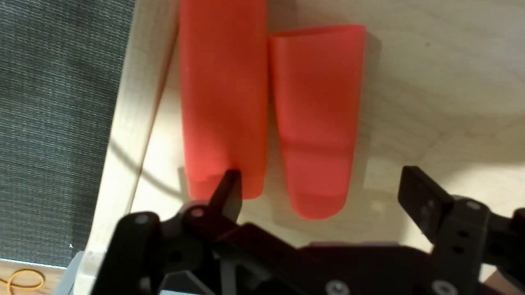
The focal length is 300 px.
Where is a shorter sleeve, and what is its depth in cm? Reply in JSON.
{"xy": [320, 118], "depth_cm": 13.9}
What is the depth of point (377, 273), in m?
0.085
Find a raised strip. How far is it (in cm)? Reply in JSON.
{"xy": [133, 114], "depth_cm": 15.3}
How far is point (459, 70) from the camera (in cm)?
15.9
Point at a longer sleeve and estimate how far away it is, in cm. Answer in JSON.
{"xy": [223, 94], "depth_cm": 13.3}
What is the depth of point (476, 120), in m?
0.175
